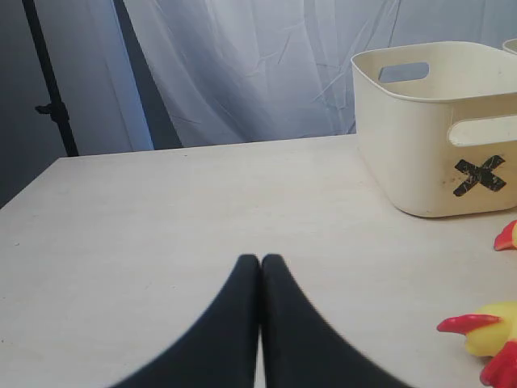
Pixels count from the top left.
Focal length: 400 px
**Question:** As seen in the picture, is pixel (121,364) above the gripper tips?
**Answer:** no

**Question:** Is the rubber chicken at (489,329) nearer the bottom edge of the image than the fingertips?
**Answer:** yes

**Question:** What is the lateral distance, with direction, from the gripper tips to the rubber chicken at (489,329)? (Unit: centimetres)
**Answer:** 15cm to the right

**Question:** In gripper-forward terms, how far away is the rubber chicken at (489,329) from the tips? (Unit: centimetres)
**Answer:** 11cm

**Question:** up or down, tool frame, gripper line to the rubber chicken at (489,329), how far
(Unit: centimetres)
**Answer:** 12cm down

